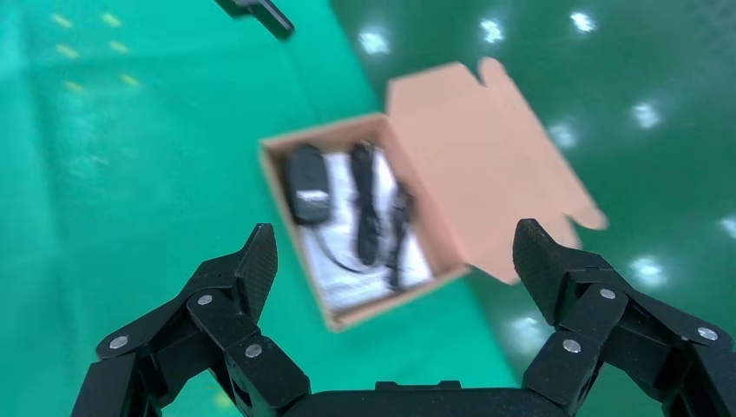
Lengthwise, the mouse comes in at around 4.2 inches.
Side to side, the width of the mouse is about 2.2 inches.
